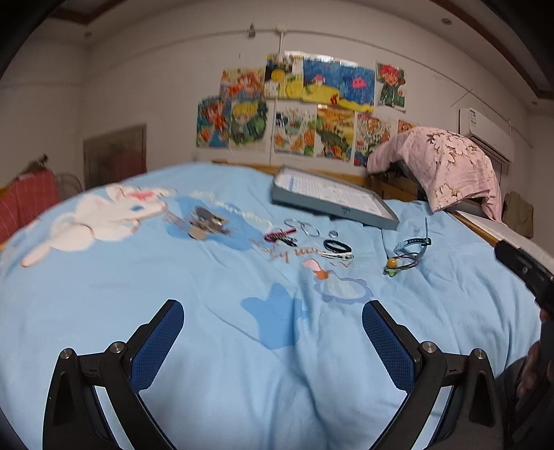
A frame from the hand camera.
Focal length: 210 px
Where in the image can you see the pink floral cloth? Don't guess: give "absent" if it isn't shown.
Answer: (446, 162)
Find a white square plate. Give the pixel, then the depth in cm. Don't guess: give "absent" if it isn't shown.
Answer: absent
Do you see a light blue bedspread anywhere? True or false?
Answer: true
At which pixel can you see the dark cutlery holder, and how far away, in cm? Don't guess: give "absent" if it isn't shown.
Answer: absent
